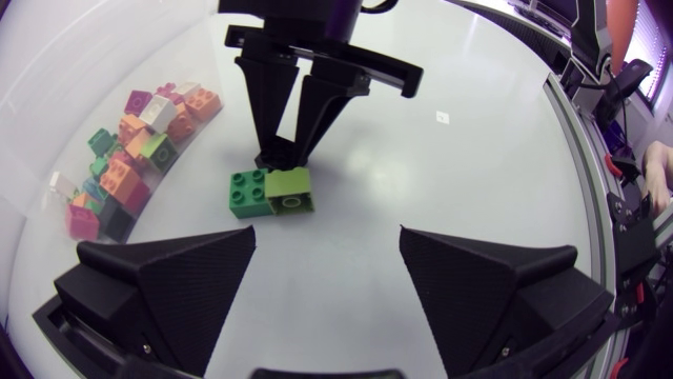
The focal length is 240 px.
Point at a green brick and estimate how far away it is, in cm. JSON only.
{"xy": [248, 205], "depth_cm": 16.5}
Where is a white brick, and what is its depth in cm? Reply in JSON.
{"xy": [160, 112], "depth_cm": 17.1}
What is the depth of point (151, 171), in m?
0.182
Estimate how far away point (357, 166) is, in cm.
20.3
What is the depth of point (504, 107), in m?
0.251
